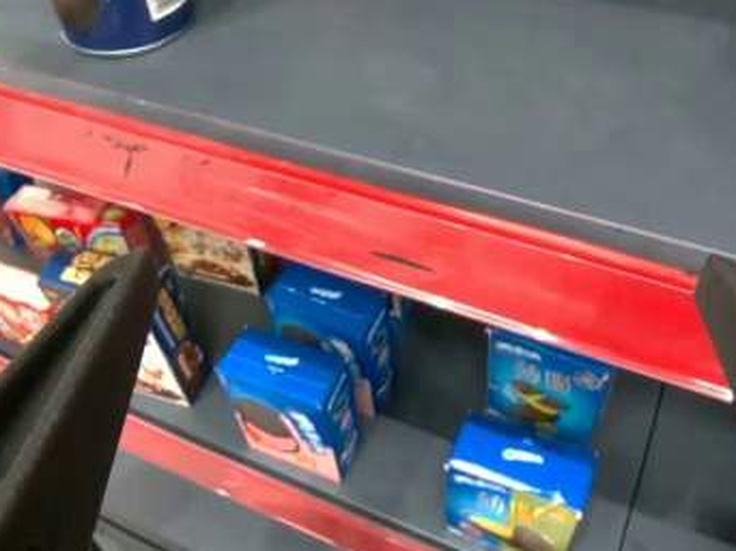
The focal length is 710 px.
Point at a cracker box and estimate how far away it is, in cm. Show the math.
Location: (287, 382)
Opposite edges: (218, 371), (358, 427)
Apparent span = √((358 - 218)² + (427 - 371)²) = 151 px
Physical span ≈ 12.2 cm
Depth = focal length × physical span / apparent span = 710 × 12.2 / 151 = 57.4 cm
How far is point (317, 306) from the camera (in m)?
0.573
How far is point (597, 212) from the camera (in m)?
0.251
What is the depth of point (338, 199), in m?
0.274
